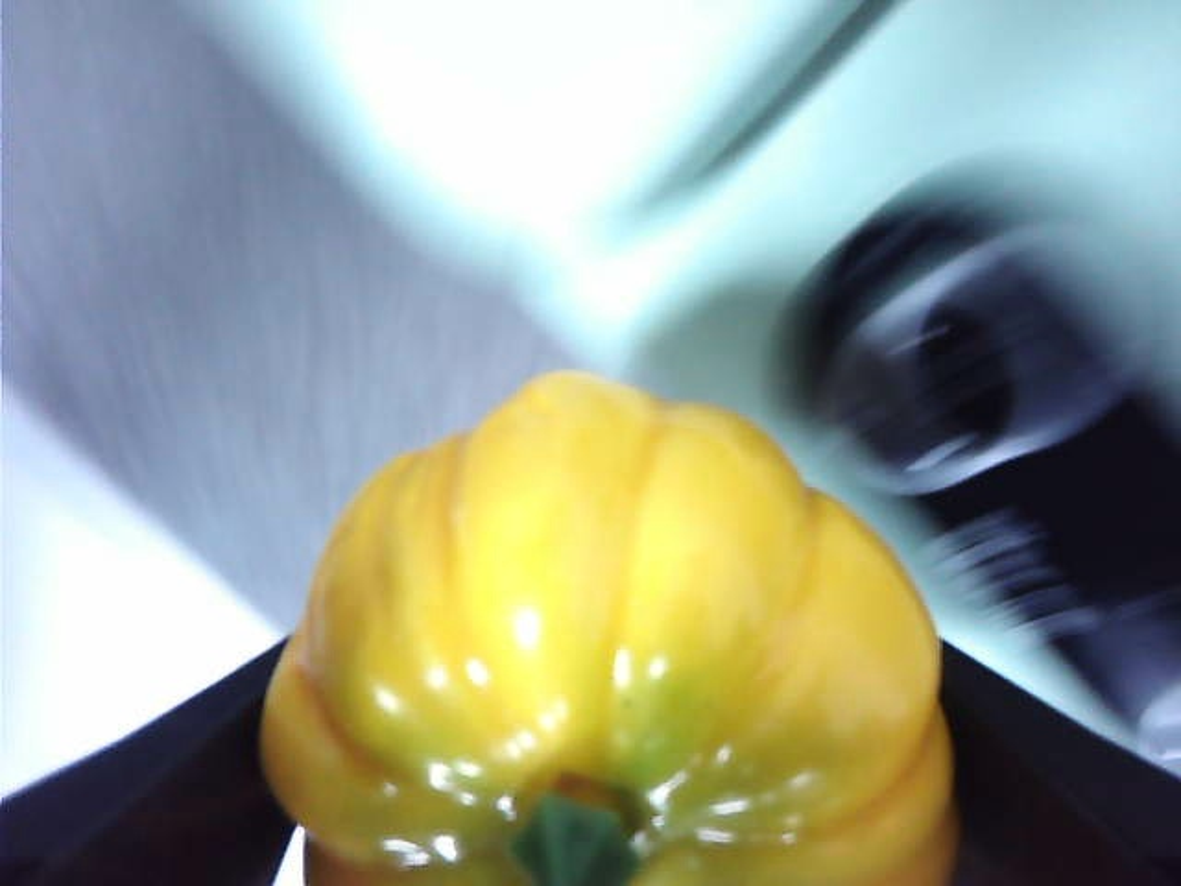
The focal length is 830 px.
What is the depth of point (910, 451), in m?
0.133
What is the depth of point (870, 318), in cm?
12.9
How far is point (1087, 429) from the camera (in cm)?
14.5
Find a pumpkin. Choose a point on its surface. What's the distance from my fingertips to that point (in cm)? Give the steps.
Where the fingertips would meet: at (611, 640), depth ≈ 12.3 cm
Pumpkin: at (609, 646), depth ≈ 7.5 cm
Forward = object depth − fingertip depth = 7.5 − 12.3 = -4.8 cm
Right of the fingertips ≈ -0.1 cm
Down from the fingertips ≈ -1.1 cm
Distance = √(forward² + right² + down²) = √((-4.8)² + (-0.1)² + (-1.1)²) = 4.9 cm
